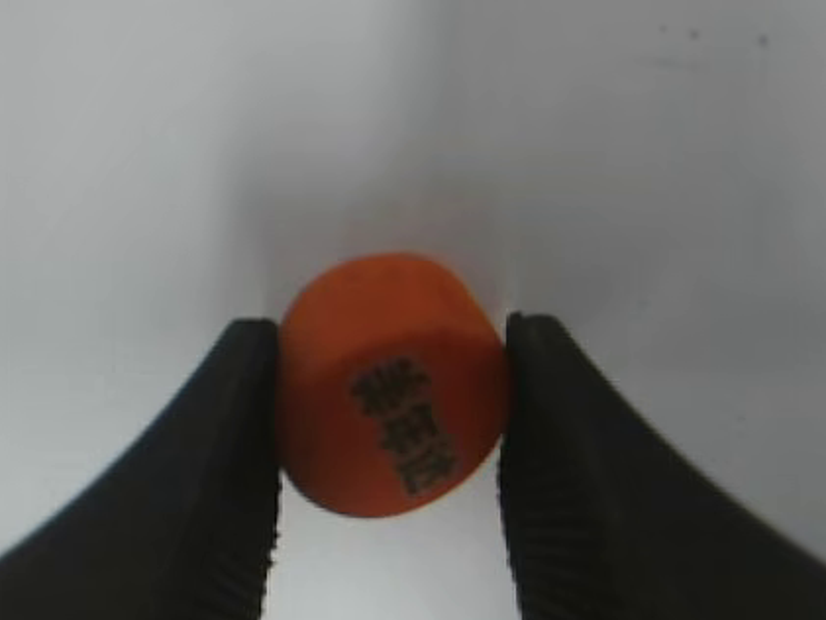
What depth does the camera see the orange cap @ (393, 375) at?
Maybe 10.3 cm.
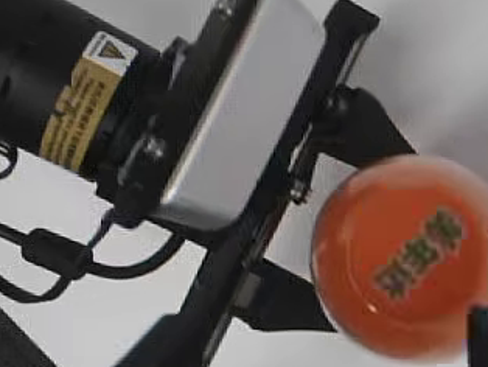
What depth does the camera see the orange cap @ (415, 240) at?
Maybe 16.0 cm.
